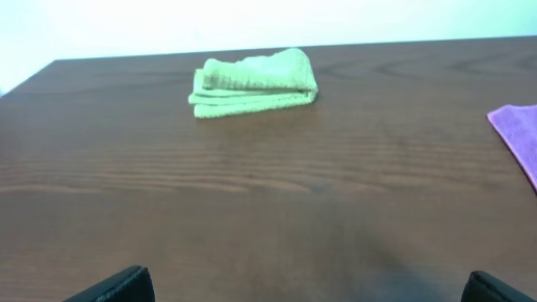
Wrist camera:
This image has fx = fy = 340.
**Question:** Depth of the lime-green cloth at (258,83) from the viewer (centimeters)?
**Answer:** 42.4

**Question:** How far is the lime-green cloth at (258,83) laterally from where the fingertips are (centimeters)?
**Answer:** left: 5.7

